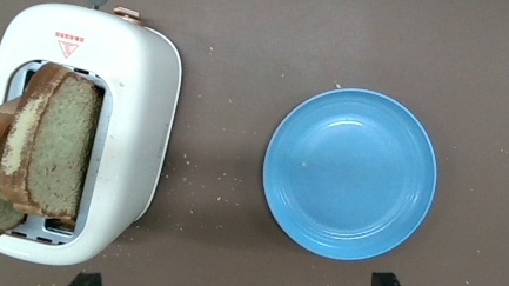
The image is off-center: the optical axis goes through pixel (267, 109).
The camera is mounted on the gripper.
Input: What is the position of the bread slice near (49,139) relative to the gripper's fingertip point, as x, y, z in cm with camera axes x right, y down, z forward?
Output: [-14.1, -4.2, 15.2]
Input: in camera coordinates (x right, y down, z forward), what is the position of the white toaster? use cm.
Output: [-11.3, -4.1, 37.7]
